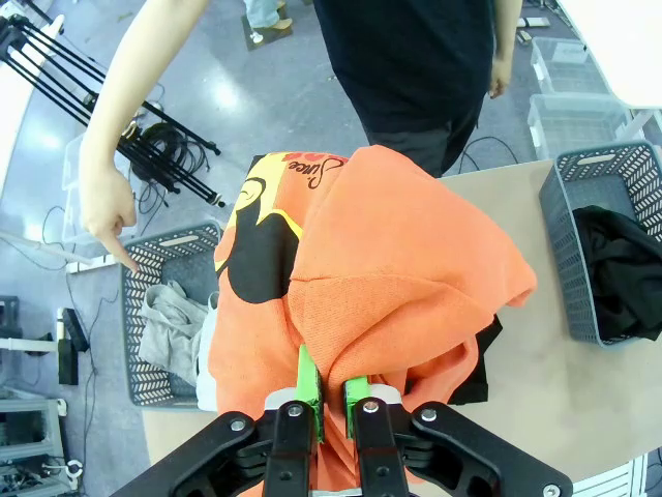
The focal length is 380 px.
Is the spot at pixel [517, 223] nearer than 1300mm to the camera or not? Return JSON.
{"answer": true}
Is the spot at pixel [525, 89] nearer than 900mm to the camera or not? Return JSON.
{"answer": false}
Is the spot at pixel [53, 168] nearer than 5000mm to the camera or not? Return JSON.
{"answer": true}
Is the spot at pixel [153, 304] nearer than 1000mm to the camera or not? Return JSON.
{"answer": true}
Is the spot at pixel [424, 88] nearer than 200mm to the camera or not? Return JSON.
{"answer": false}
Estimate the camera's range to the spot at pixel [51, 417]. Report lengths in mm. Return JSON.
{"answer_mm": 1588}
